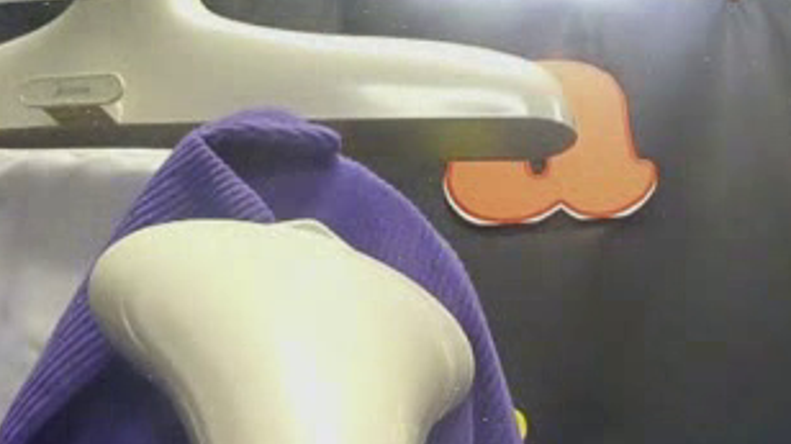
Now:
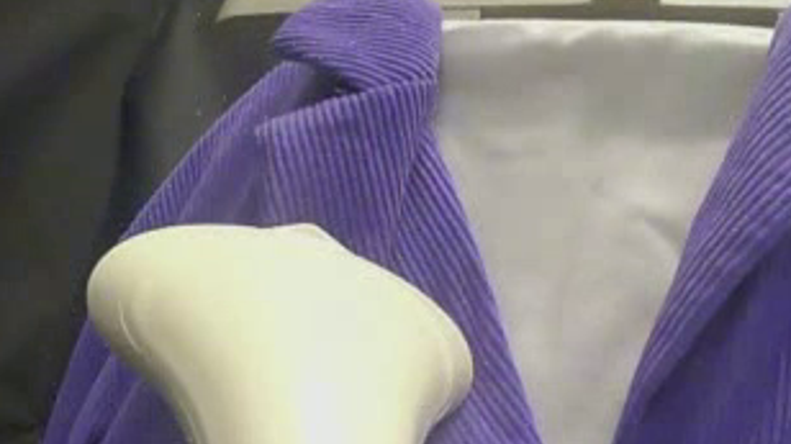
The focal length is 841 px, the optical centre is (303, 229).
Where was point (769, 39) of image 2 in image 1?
[158, 168]
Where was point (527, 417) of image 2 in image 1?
out of view
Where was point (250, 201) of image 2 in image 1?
out of view
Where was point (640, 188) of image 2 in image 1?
[35, 313]
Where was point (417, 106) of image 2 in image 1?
out of view
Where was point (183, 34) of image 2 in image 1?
out of view
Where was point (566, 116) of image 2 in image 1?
out of view
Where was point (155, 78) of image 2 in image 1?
out of view
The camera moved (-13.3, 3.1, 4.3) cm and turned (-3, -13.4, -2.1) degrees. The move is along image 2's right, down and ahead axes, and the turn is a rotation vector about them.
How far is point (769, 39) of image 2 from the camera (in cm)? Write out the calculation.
Same point in image 1: (158, 168)
Lens distortion: too large to triangulate
Estimated depth ≈ 24.8 cm
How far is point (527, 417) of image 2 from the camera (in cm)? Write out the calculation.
Same point in image 1: out of view, so can't triangulate
Estimated depth ≈ 22.7 cm
